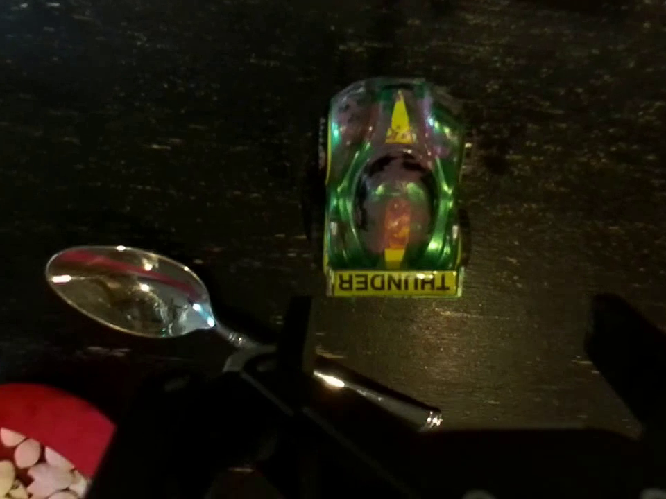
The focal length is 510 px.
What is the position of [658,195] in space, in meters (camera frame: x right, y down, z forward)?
(0.144, -0.024, 0.218)

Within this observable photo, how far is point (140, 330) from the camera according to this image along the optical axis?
0.767 ft

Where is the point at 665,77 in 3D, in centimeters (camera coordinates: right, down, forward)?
(13.6, -7.0, 20.3)

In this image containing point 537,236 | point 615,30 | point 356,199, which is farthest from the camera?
point 537,236

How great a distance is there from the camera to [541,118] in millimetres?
210

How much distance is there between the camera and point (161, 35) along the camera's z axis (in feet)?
0.680

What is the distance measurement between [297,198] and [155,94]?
0.072 m

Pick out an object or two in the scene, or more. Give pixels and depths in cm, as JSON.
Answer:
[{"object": "spoon", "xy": [129, 291], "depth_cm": 22.7}, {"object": "pink bowl", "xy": [50, 402], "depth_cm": 24.4}, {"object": "green toy car", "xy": [396, 187], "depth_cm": 16.3}]

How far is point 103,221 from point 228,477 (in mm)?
151

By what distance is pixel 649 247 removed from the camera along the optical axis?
22.6cm

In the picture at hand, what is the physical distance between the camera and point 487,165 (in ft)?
0.713

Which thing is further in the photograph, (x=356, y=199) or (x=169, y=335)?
(x=169, y=335)

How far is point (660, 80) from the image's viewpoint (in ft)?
0.666

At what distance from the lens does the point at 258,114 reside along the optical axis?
21.5 cm

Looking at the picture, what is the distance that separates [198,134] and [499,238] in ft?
0.457

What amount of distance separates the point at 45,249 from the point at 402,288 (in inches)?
6.63

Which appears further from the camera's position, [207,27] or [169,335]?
[169,335]

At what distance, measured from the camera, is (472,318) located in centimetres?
24.1
